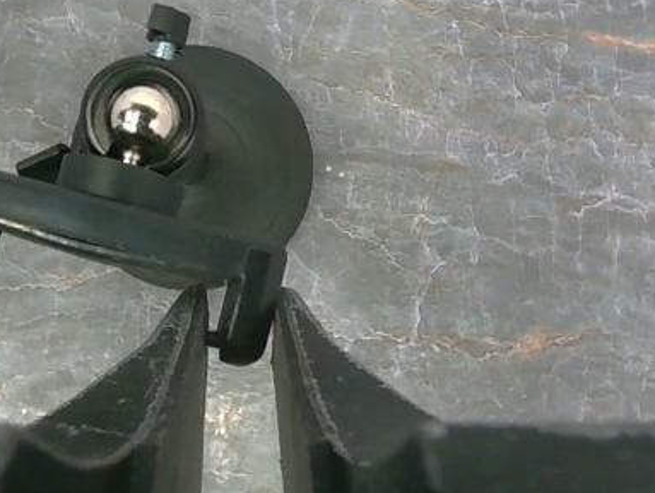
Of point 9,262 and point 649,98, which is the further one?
point 649,98

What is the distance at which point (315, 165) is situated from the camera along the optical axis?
0.333 m

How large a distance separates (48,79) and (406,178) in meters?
0.183

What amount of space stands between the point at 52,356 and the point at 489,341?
212 mm

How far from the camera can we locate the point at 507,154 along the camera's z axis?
35.7 centimetres

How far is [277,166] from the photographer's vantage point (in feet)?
1.026

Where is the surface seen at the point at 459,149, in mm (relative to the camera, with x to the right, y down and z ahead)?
(67, -50, 351)

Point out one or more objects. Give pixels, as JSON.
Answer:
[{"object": "phone stand", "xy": [218, 151]}]

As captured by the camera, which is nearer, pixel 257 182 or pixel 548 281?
pixel 257 182

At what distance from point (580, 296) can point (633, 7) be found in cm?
16.3

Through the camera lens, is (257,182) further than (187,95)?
Yes

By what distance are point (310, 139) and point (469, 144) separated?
8.3cm

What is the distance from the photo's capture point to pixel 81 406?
0.270ft

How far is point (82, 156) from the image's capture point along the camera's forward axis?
0.423 ft

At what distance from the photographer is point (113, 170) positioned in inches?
5.08

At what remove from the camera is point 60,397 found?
297 millimetres

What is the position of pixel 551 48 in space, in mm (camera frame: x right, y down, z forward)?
(119, -106, 368)

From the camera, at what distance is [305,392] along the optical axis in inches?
3.58
